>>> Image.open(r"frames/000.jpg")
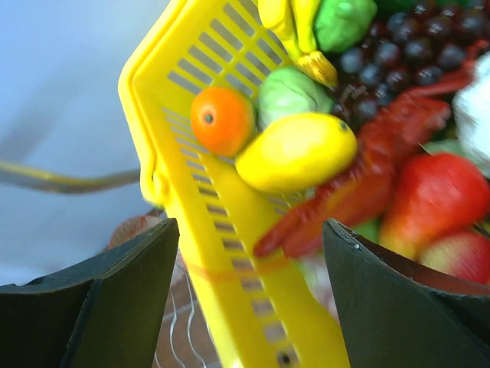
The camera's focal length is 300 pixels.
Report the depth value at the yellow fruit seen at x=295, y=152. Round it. 0.23 m
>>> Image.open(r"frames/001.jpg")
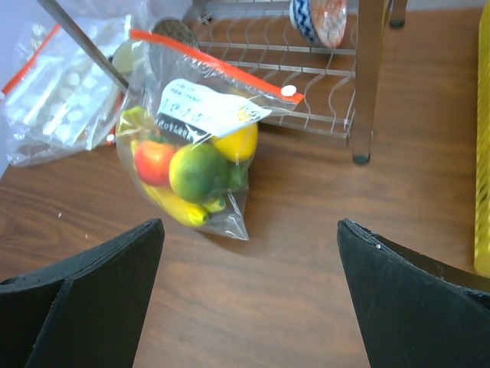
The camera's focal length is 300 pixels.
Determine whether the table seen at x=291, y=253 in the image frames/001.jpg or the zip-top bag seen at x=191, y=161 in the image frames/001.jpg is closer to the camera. The zip-top bag
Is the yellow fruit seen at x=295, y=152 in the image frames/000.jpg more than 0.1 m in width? No
